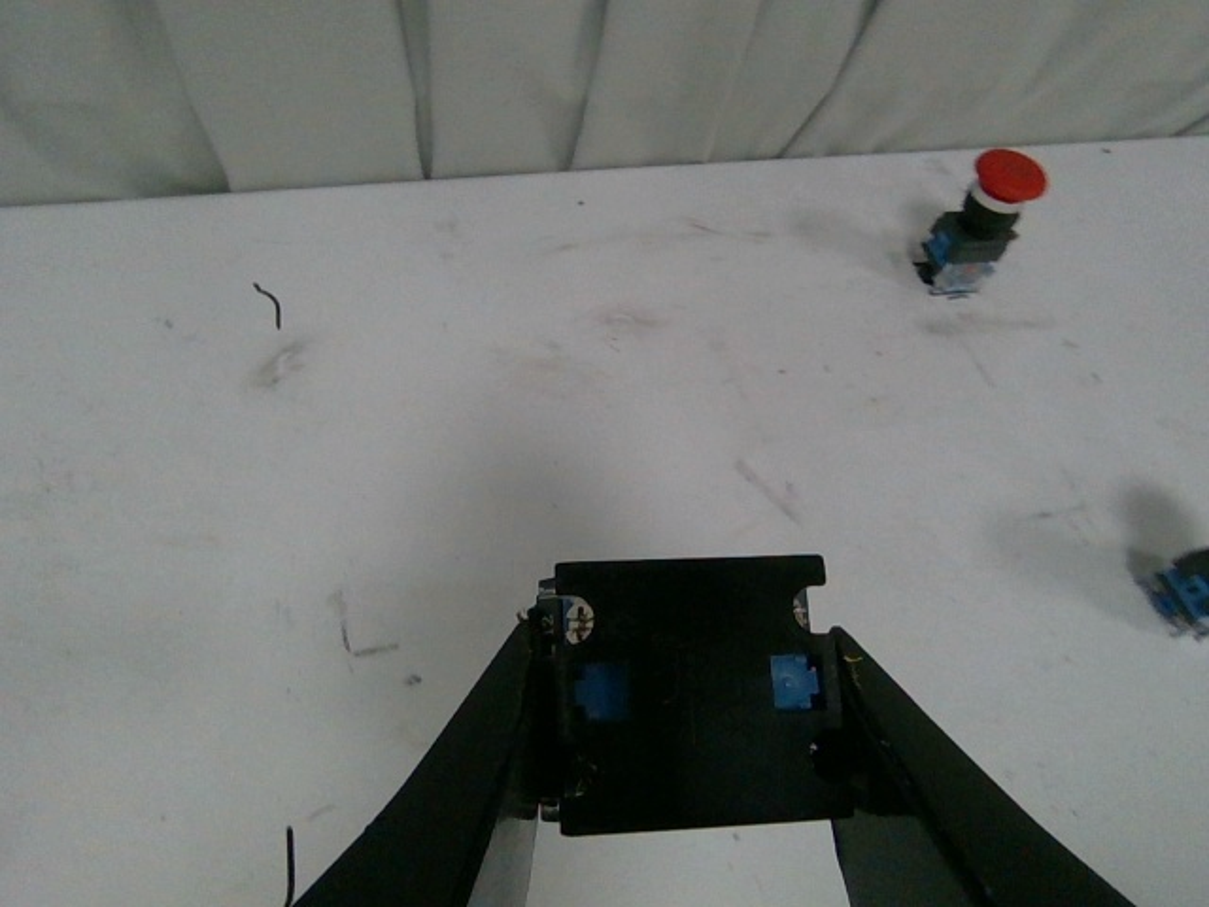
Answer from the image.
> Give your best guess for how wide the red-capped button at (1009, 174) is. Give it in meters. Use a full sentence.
The red-capped button at (1009, 174) measures 0.036 m across.
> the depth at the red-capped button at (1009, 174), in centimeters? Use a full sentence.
The range from the camera to the red-capped button at (1009, 174) is 38.3 cm.
